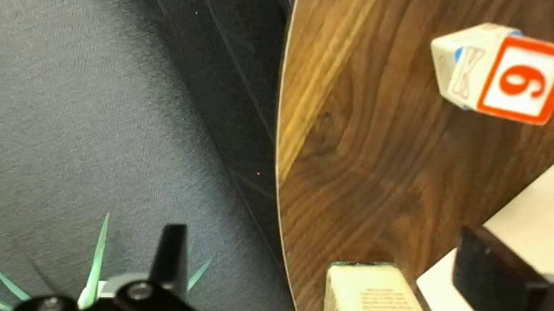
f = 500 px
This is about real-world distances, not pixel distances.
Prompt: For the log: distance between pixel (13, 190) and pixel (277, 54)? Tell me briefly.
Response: About 27.8 inches apart.

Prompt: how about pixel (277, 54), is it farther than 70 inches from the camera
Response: No.

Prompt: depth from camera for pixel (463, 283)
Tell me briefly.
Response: Roughly 6.3 inches from the viewpoint.

